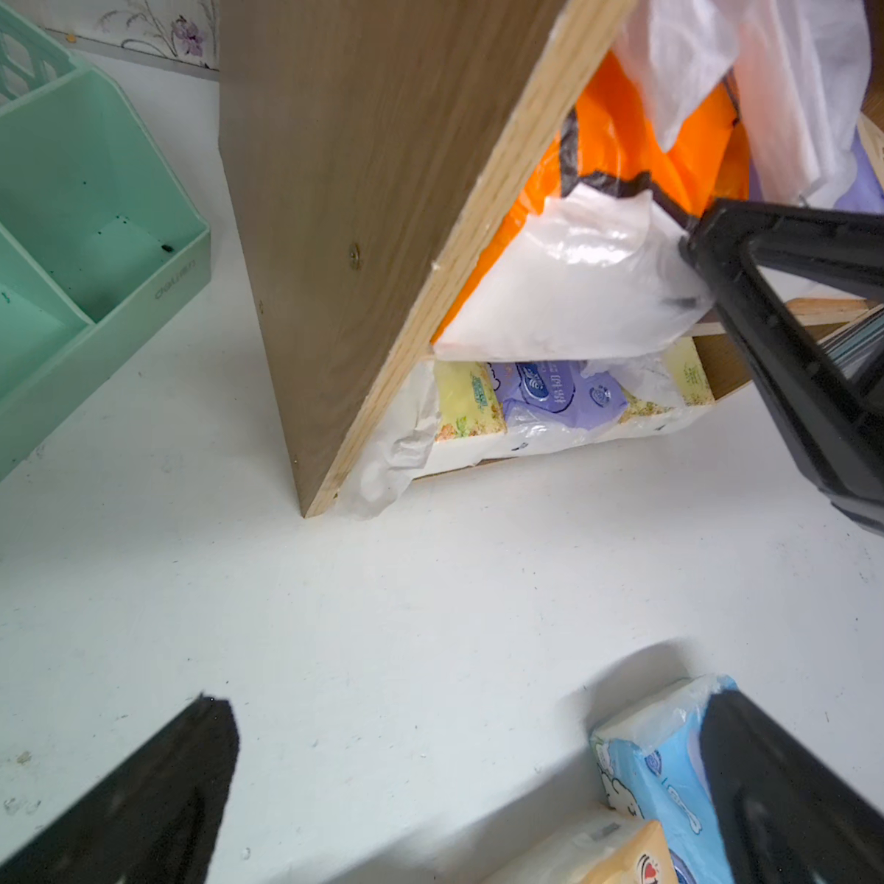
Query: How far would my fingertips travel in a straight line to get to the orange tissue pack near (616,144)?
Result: About 5.3 inches.
